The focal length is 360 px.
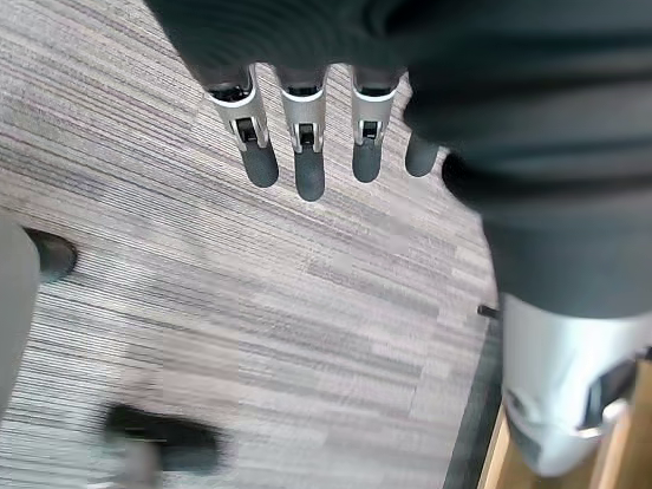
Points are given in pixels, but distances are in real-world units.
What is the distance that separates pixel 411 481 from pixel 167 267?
2.125 feet

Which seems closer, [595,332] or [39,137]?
[595,332]

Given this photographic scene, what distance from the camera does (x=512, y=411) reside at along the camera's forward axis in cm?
10.0

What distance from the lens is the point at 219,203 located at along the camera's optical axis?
21.14 inches

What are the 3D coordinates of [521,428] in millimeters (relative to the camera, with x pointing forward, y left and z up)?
(100, -55, -52)

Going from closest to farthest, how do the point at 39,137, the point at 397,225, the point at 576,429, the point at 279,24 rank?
the point at 279,24 < the point at 576,429 < the point at 39,137 < the point at 397,225

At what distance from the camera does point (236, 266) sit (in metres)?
0.56

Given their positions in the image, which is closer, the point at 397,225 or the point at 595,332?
the point at 595,332

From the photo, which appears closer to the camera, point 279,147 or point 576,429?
point 576,429

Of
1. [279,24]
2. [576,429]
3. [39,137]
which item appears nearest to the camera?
[279,24]

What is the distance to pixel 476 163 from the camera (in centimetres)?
6.1

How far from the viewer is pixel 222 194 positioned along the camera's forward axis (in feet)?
1.77

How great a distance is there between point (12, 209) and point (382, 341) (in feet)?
1.96

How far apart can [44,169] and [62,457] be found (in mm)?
384

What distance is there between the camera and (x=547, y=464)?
0.342 feet

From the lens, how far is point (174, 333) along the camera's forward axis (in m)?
0.53

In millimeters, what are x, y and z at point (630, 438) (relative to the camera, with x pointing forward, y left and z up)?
(500, -432, -276)

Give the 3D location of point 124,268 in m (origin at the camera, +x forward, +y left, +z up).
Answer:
(0.495, 0.282, -0.034)

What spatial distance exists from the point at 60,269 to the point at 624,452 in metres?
0.81

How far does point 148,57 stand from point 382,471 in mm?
813

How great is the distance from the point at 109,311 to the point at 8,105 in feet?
0.92

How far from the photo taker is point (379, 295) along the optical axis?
0.67m

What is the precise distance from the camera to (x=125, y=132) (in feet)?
1.56
